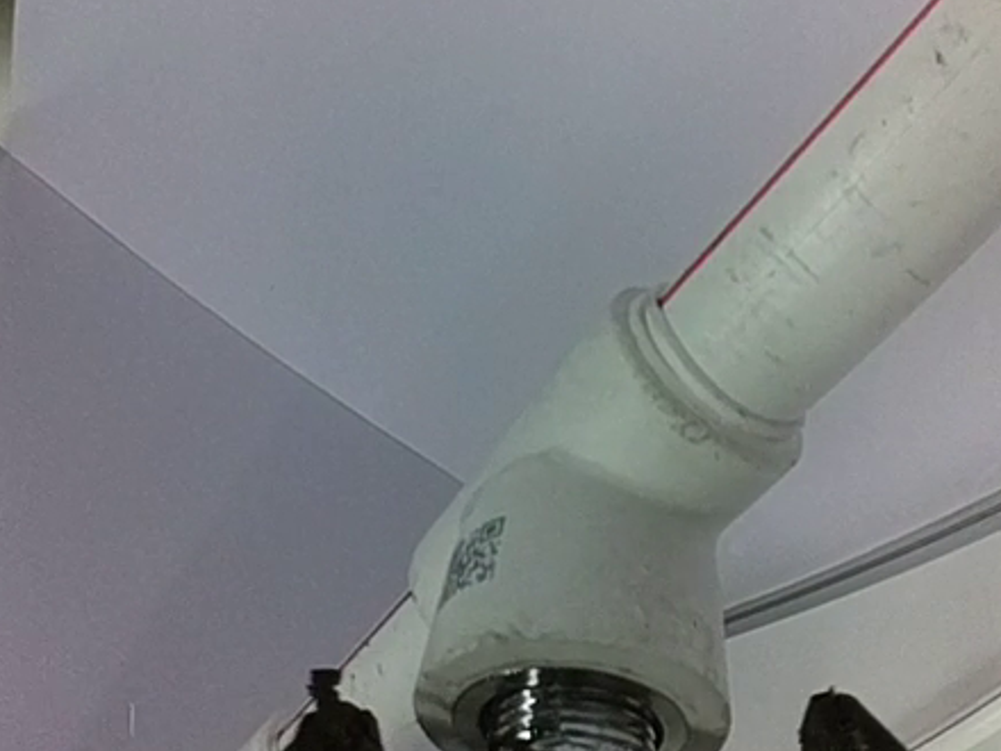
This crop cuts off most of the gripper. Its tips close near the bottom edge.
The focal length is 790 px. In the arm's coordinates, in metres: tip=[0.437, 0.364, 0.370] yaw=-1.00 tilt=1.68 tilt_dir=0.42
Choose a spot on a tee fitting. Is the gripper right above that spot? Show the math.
Tee fitting: at (569, 576)
Going straight down, the gripper lands: below the picture
Error right in the picture ~ 0.017 m
Error up in the picture ~ 0.002 m
Picture right, in the arm's axes = (cos(yaw), sin(yaw)) = (cos(-1.00), sin(-1.00)) = (0.540, -0.841)
Picture up, in the arm's axes = (-sin(yaw), cos(yaw)) = (0.841, 0.540)
Move = error right * picture right + error up * picture up = 0.017 * (0.540, -0.841) + 0.002 * (0.841, 0.540) = (0.011, -0.013) m
New position = tip + move = (0.437, 0.364) + (0.011, -0.013) = (0.448, 0.351) m
Length of the move = sqrt(0.011**2 + (-0.013)**2) = 0.017 m
Lined up (within 0.02 m)? 0.017 < 0.02, so yes
